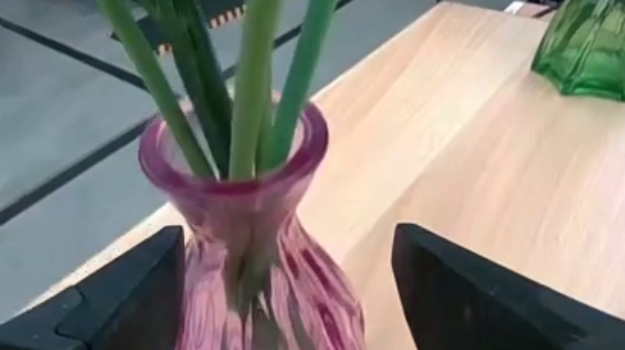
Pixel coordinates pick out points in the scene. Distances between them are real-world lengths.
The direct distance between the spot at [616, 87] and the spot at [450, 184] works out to 12.5 centimetres.
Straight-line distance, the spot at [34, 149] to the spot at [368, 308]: 210.8 centimetres.
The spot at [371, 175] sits 25.2 centimetres from the camera.
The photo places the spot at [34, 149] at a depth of 193.1 centimetres.
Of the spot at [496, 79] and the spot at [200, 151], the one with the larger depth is the spot at [496, 79].
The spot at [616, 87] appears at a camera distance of 29.4 centimetres.
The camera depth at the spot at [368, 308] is 19.5 centimetres.
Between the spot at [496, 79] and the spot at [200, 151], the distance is 26.8 centimetres.
